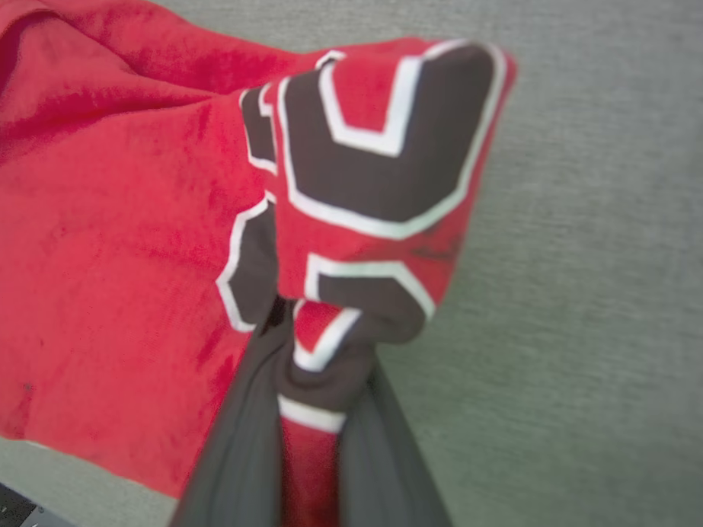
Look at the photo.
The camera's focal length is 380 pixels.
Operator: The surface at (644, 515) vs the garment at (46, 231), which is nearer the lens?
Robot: surface at (644, 515)
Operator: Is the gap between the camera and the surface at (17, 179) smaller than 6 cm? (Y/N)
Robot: N
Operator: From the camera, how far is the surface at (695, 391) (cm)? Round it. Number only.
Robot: 11
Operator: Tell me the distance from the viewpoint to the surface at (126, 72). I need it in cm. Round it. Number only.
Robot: 13
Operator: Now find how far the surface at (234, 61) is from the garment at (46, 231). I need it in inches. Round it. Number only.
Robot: 4
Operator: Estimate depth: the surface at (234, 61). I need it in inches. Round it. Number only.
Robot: 5
